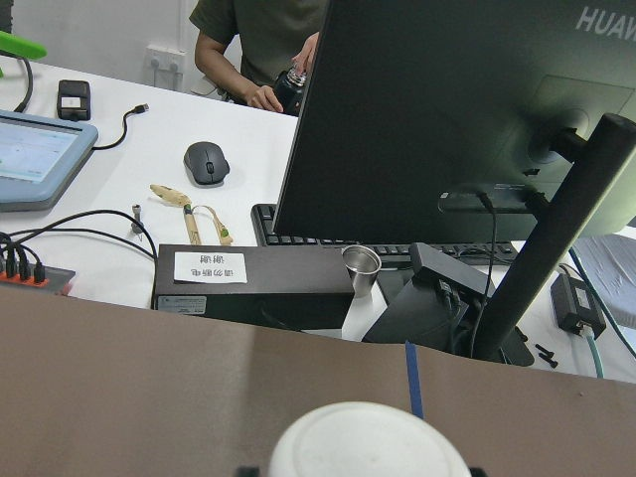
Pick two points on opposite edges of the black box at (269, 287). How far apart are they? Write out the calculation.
Physical span: about 22.4 cm
Endpoints: (155, 286), (352, 288)
Apparent span = sqrt((352 - 155)^2 + (288 - 286)^2) = 197 px
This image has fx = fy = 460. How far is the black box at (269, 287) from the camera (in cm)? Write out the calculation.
Distance from the camera = focal length * physical span / apparent span = 460 * 22.4 / 197 = 52.3 cm
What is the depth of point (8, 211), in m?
0.620
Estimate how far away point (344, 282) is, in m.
0.559
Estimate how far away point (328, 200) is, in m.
0.471
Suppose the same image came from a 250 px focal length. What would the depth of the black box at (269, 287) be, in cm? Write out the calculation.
Distance from the camera = focal length * physical span / apparent span = 250 * 22.4 / 197 = 28.4 cm
